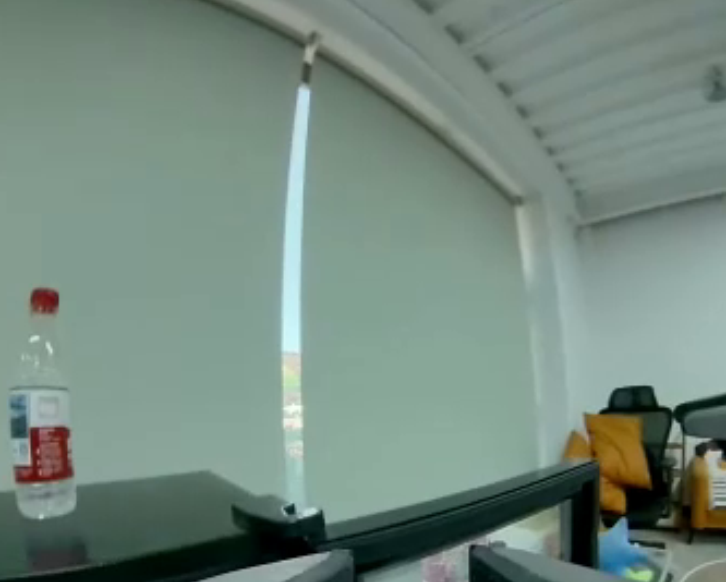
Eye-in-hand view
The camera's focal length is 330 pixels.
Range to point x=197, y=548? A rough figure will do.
Approximately 18cm

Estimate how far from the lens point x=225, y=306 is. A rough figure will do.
Approximately 86cm

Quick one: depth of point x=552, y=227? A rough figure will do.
Approximately 229cm

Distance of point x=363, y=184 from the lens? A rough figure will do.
Approximately 132cm

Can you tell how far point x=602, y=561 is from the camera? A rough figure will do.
Approximately 95cm

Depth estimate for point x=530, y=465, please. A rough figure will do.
Approximately 169cm

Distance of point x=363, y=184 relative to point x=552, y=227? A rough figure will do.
Approximately 169cm

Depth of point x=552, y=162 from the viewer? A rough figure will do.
Approximately 239cm

